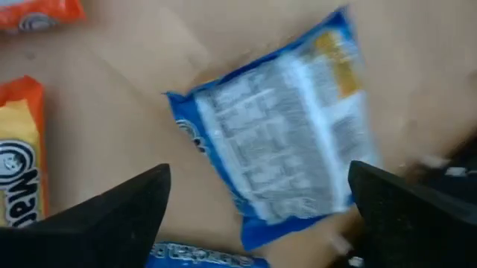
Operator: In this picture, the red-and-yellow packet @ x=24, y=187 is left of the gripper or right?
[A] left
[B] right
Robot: A
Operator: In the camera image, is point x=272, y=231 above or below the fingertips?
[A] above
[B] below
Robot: B
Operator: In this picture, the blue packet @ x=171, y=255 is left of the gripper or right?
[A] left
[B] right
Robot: A
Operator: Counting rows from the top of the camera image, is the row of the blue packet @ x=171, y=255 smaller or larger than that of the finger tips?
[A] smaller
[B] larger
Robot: B
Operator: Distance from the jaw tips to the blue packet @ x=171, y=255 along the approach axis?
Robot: 1.9cm
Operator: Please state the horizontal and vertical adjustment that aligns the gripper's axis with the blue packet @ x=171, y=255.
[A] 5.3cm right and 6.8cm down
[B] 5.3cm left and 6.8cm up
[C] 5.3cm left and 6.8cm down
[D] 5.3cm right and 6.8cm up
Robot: C
